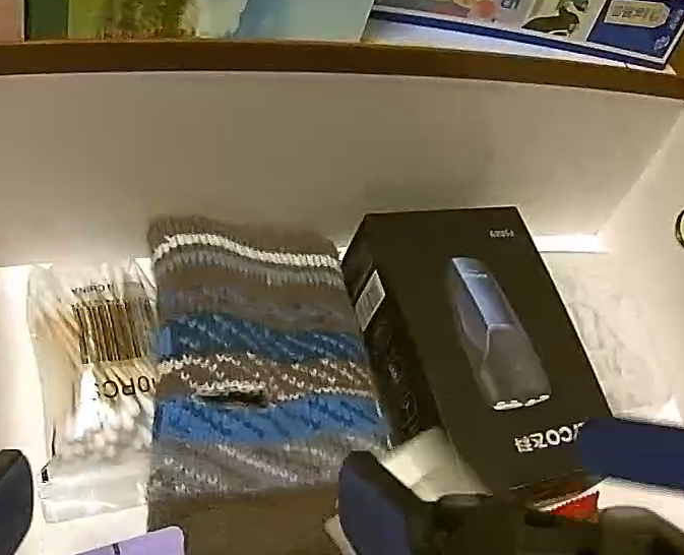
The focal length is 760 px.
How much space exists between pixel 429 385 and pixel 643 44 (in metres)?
0.416

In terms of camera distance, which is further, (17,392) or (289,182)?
(289,182)

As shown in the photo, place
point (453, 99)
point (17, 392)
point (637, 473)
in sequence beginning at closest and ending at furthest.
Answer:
point (637, 473) → point (17, 392) → point (453, 99)

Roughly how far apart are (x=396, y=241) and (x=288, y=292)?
49 millimetres

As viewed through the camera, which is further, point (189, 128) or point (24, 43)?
point (189, 128)

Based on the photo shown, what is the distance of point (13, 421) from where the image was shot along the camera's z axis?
0.256m

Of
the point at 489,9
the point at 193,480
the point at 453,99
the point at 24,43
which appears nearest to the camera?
the point at 24,43

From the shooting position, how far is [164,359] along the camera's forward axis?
257 mm

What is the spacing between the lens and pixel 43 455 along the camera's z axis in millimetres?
252

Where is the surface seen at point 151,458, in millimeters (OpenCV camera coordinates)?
(-63, 61, 244)

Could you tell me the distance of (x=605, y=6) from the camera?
20.30 inches

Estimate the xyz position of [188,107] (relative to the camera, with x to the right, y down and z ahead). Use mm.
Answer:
(-52, -59, 255)

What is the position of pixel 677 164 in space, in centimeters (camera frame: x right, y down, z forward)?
(17.2, -5.6, 35.4)

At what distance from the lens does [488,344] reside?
28.9 cm

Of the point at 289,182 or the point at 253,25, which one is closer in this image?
the point at 289,182

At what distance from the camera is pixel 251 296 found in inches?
11.36

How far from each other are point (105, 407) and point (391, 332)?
0.368ft

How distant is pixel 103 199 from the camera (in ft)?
0.915

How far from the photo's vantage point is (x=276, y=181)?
298 millimetres

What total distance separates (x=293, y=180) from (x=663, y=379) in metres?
0.222

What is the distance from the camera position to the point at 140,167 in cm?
27.0

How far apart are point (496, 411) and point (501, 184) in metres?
0.116

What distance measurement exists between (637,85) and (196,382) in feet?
0.761
